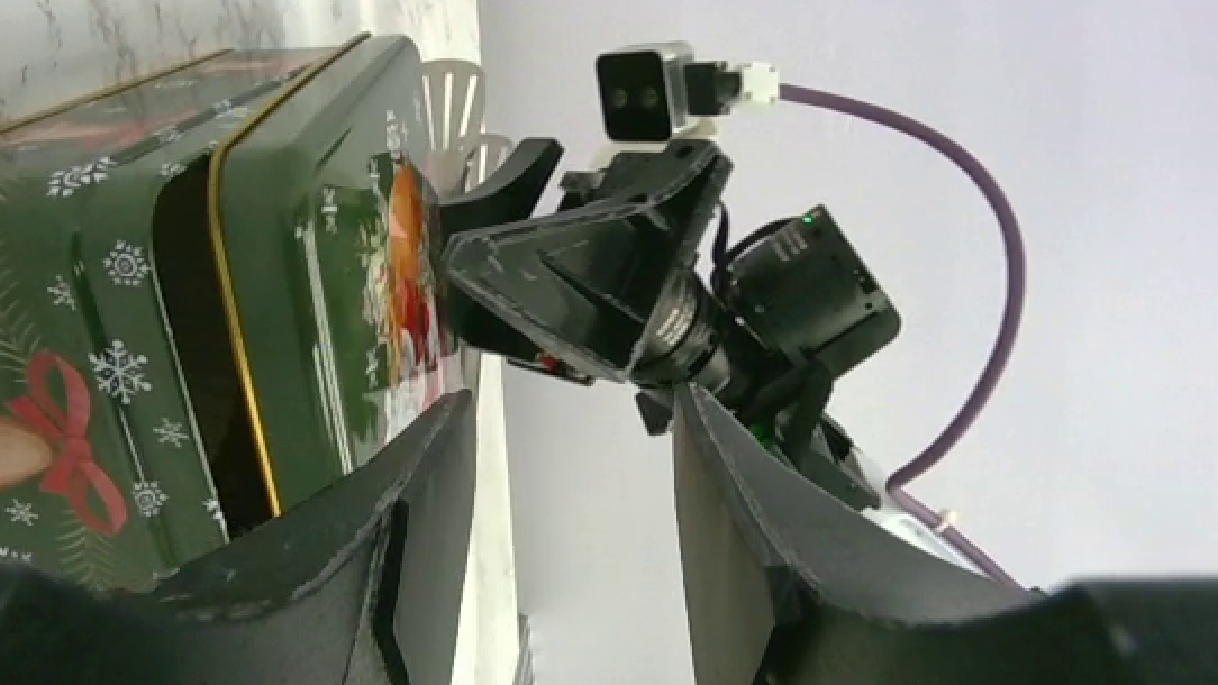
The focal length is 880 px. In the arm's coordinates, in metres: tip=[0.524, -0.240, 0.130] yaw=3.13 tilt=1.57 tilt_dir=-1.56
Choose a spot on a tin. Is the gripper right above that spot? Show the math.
Tin: pixel (117, 317)
Where the gripper would land: (201, 433)
Error right in the image ~ -0.023 m
Error up in the image ~ 0.008 m
Image right, in the arm's axes = (cos(yaw), sin(yaw)) = (cos(3.13), sin(3.13)) = (-1.000, 0.012)
Image up, in the arm's axes = (-sin(yaw), cos(yaw)) = (-0.012, -1.000)
Move = error right * image right + error up * image up = -0.023 * (-1.000, 0.012) + 0.008 * (-0.012, -1.000) = (0.023, -0.008) m
New position = tip + move = (0.524, -0.240) + (0.023, -0.008) = (0.547, -0.248) m
Distance to move = sqrt(0.023**2 + (-0.008)**2) = 0.024 m
Lined up (within 0.02 m)? 0.024 >= 0.02, so no
